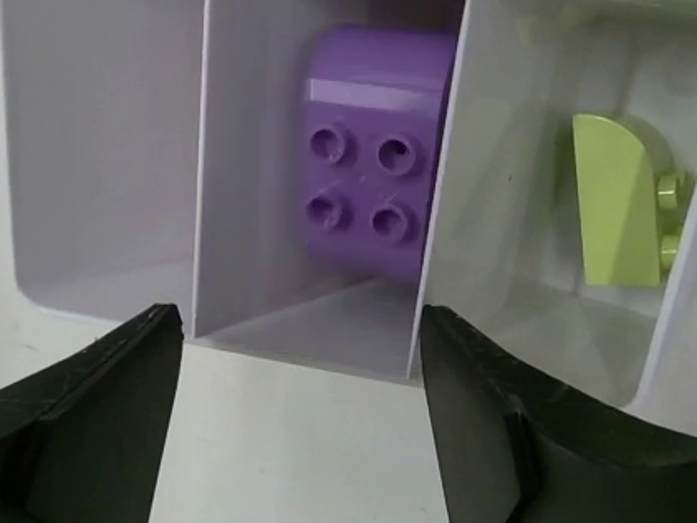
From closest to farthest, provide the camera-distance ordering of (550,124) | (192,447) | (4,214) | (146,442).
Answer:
(146,442), (550,124), (192,447), (4,214)

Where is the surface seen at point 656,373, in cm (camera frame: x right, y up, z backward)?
(6.9, -2.5, -14.8)

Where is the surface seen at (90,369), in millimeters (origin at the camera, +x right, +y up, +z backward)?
(-41, -17, -102)

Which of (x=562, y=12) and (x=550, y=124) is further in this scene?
(x=550, y=124)

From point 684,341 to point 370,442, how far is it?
0.14 m

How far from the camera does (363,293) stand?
0.20 meters

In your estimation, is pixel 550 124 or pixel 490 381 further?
pixel 550 124

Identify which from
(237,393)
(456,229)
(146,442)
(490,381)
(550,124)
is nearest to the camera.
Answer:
(490,381)

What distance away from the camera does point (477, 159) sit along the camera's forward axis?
150 mm

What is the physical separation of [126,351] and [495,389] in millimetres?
62

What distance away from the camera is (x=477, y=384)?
96 mm

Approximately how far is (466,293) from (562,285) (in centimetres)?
6.6

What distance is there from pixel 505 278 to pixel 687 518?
0.14 meters

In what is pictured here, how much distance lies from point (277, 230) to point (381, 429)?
0.14 m

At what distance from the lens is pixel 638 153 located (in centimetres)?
16.9

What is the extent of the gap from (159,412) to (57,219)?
7.0cm

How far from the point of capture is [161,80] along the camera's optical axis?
0.18 meters

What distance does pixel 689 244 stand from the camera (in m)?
0.14

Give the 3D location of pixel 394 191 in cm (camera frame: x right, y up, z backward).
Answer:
(1.1, 1.7, -15.6)

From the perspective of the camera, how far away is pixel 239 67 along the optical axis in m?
0.15

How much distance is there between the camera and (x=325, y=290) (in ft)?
0.65

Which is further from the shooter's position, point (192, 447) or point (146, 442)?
point (192, 447)

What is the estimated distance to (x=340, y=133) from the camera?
15.2 cm
